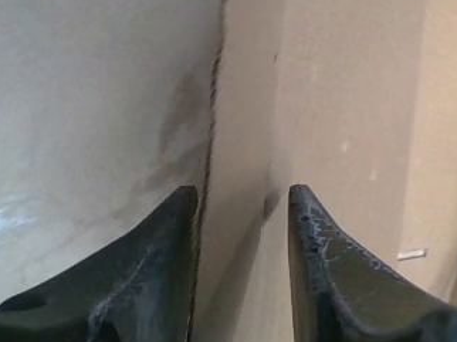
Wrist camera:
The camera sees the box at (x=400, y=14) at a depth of 19cm.
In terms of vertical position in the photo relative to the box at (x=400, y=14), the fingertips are further down.
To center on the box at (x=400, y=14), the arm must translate right.
